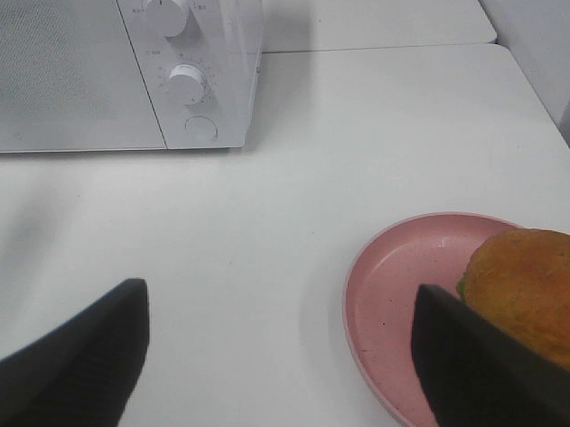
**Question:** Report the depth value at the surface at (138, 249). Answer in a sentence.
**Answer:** The camera sees the surface at (138, 249) at a depth of 43.6 centimeters.

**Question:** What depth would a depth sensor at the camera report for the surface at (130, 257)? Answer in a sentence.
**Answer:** The surface at (130, 257) sits 43.1 centimeters from the camera.

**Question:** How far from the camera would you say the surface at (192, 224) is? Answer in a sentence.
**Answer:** In this image, the depth of the surface at (192, 224) is roughly 45.5 centimeters.

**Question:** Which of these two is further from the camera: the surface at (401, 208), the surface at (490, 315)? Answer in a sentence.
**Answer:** Between the surface at (401, 208) and the surface at (490, 315), the object deeper in the scene is the surface at (401, 208).

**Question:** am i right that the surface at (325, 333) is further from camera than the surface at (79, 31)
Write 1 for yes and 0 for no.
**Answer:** 0

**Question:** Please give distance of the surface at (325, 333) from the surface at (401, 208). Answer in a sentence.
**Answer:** distance from the surface at (325, 333) to the surface at (401, 208) is roughly 15.6 centimeters

